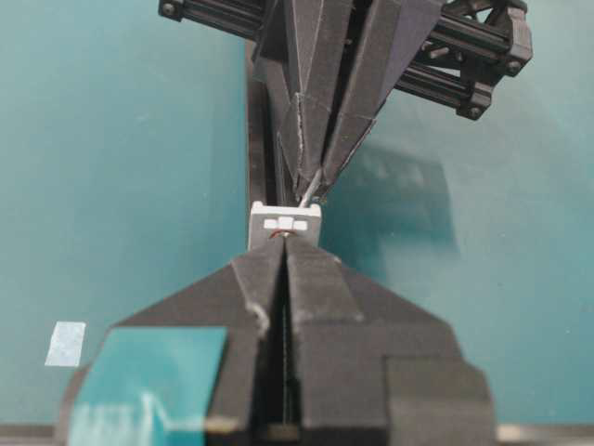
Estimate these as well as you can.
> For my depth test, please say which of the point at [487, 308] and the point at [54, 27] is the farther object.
point at [54, 27]
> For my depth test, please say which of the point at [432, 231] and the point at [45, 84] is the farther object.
point at [45, 84]
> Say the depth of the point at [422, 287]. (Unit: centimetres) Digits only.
23.8
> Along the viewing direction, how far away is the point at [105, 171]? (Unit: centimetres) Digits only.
26.8
